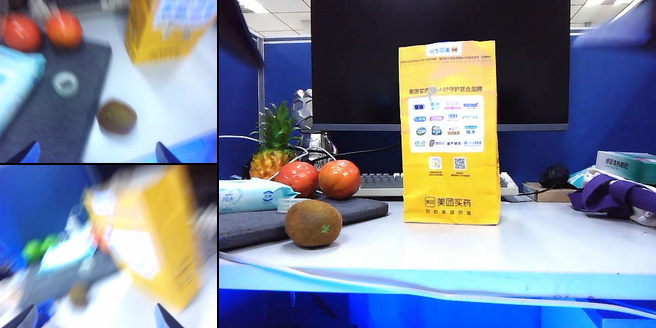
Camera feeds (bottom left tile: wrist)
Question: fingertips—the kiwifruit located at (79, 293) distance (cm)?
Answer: 33 centimeters

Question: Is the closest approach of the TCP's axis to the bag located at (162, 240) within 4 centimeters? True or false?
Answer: false

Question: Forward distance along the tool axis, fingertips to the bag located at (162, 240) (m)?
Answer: 0.14 meters

